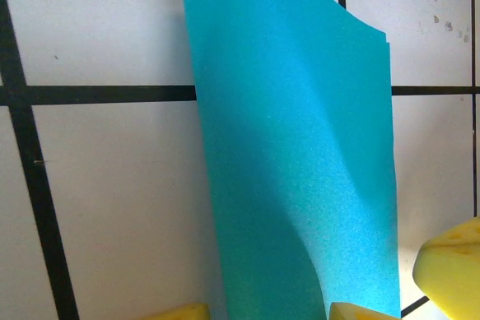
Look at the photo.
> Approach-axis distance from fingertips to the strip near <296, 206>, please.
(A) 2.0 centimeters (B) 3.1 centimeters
A
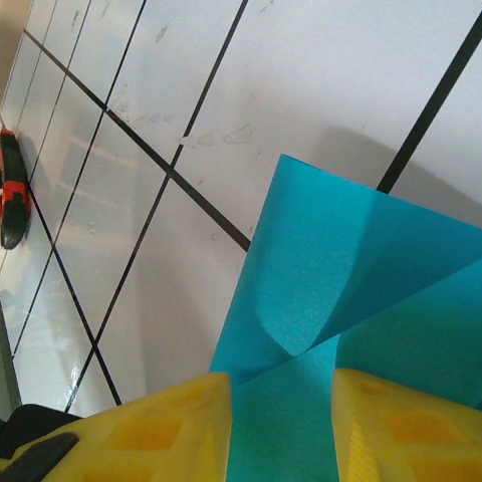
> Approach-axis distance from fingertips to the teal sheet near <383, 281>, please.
0.7 centimeters
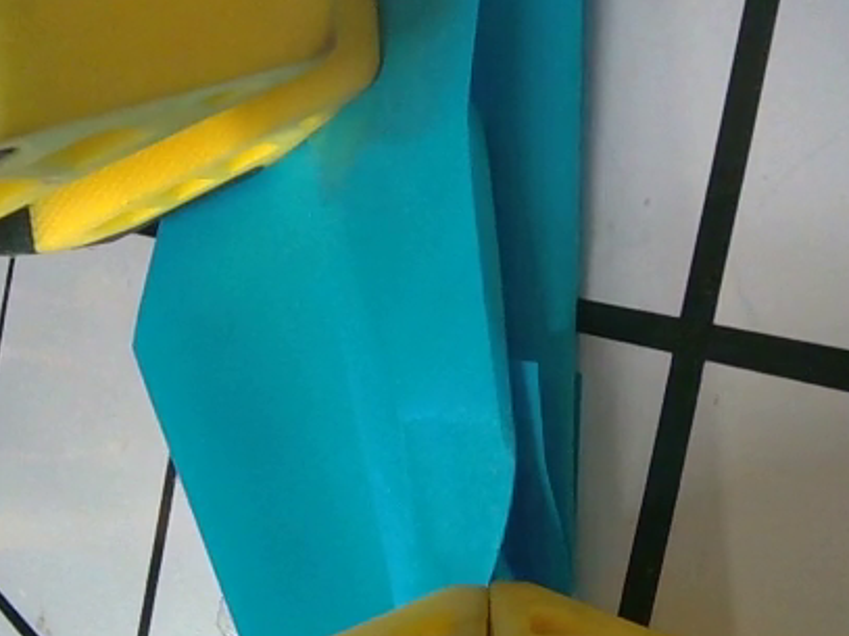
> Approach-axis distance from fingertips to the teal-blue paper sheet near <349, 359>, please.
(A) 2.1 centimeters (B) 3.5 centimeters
B
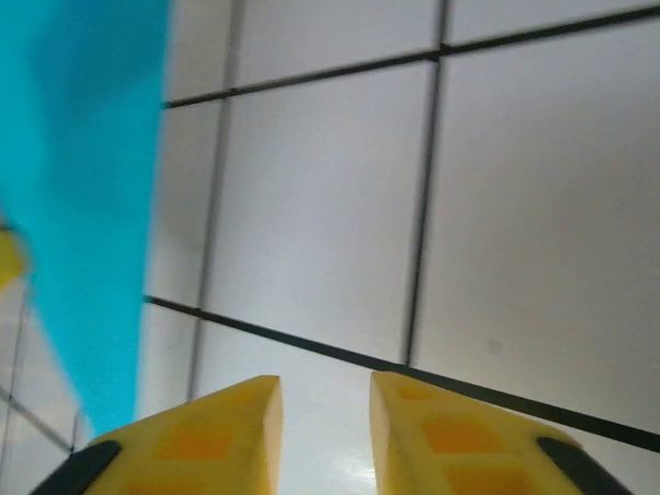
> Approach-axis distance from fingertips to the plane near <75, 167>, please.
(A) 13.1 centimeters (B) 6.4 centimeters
B
